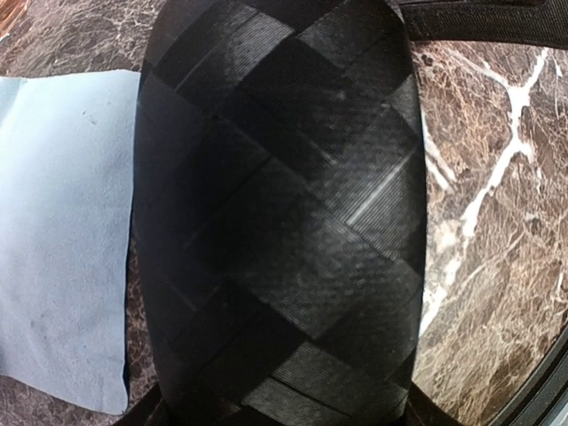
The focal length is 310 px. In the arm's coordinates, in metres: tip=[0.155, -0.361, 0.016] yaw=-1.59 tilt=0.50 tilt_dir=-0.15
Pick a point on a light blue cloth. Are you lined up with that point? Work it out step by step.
Light blue cloth: at (67, 124)
Spot straight below the gripper: (282, 369)
Error right in the image ~ -0.084 m
Error up in the image ~ 0.092 m
Image right, in the arm's axes = (cos(yaw), sin(yaw)) = (cos(-1.59), sin(-1.59)) = (-0.019, -1.000)
Image up, in the arm's axes = (-sin(yaw), cos(yaw)) = (1.000, -0.019)
Move = error right * image right + error up * image up = -0.084 * (-0.019, -1.000) + 0.092 * (1.000, -0.019) = (0.094, 0.082) m
Target = tip + move = (0.155, -0.361) + (0.094, 0.082) = (0.249, -0.279) m
Distance to move = sqrt(0.094**2 + 0.082**2) = 0.125 m
Lined up (within 0.02 m)? 0.125 >= 0.02, so no
